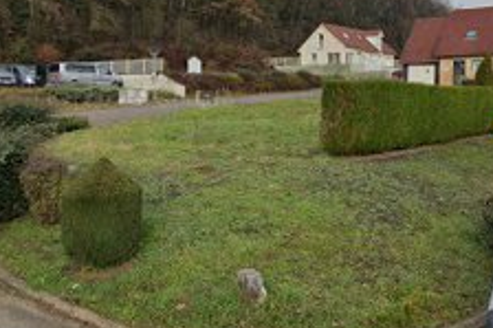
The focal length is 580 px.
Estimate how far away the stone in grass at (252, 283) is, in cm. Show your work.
Edges: (252, 267), (252, 302)
True size ≈ 32.8 cm
Apparent size = 302 − 267 = 35 px
Distance from the camera = focal length × true size ÷ apparent size = 580 × 32.8 ÷ 35 = 543.5 cm
